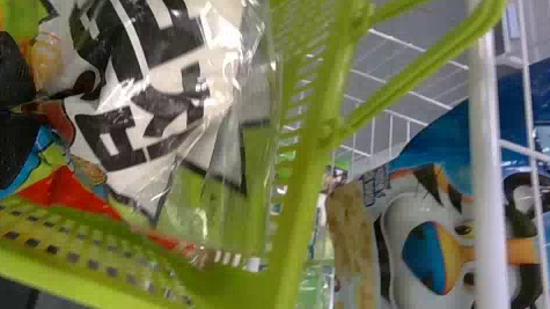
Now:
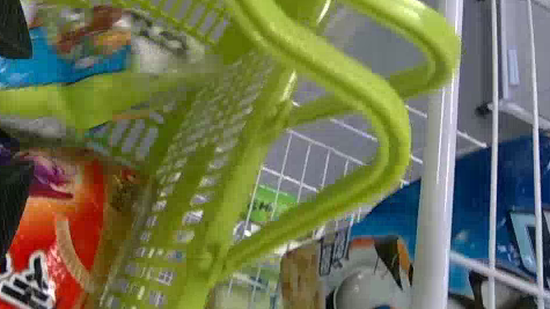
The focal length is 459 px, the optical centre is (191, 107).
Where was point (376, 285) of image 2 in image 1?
[419, 205]
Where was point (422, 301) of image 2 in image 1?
[480, 176]
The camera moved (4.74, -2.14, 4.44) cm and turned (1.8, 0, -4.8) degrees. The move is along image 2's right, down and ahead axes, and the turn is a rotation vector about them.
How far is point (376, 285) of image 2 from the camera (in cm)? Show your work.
In image 1: (419, 205)
Lens distortion: small
Without the rotation = (419, 205) rotated by (-1.8, 0, 4.8) degrees = (411, 239)
Disparity in y = 239 - 285 = -46 px
Pixels from centre = 239 - 107 = 132 px
Depth = (focal length · move down - pixels from centre · move ahead) / disparity = (459 · (-2.14) - 132 · 4.44) / (-46) = (-982.26 - 586.08) / (-46) = -1568.34 / (-46) = 34.1 cm
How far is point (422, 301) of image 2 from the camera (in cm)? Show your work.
In image 1: (480, 176)
Lens distortion: small
Without the rotation = (480, 176) rotated by (-1.8, 0, 4.8) degrees = (474, 215)
Disparity in y = 215 - 301 = -86 px
Pixels from centre = 215 - 107 = 108 px
Depth = (focal length · move down - pixels from centre · move ahead) / disparity = (459 · (-2.14) - 108 · 4.44) / (-86) = (-982.26 - 479.52) / (-86) = -1461.78 / (-86) = 17.0 cm
